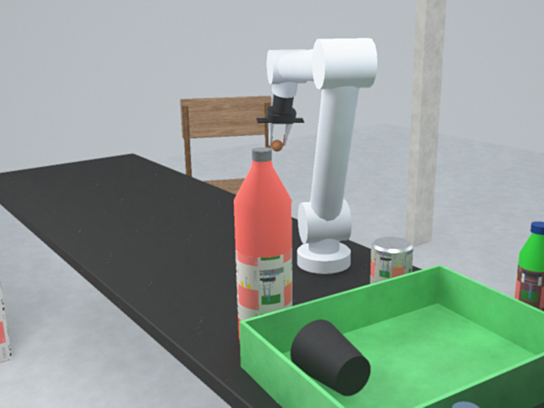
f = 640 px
[request] How far apart, point to point, are the bottle seen at column 263, row 240 and the spot at column 538, row 266, in m? Tell me briefly.
[reply] About 0.446 metres, straight-line.
[request] Which one is closer up, the spot at column 189, row 257 or the spot at column 538, row 266? Tell me briefly.
[reply] the spot at column 538, row 266
[request] What distance is the cup seen at column 329, row 358 from the camera at, in m? Tell me briefly.
[reply] It's 0.844 metres away.
